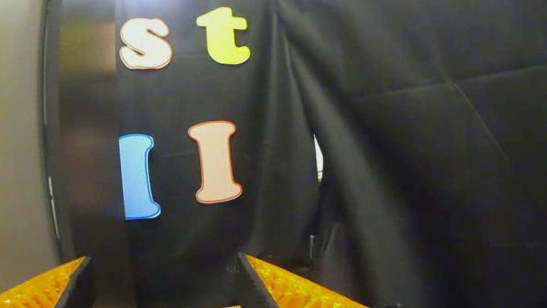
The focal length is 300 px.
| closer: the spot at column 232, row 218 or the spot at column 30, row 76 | The spot at column 30, row 76. |
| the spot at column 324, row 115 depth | 90.8 centimeters. |
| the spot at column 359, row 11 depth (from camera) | 73.6 centimeters. |
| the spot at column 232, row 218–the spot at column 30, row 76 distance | 84.4 centimeters. |
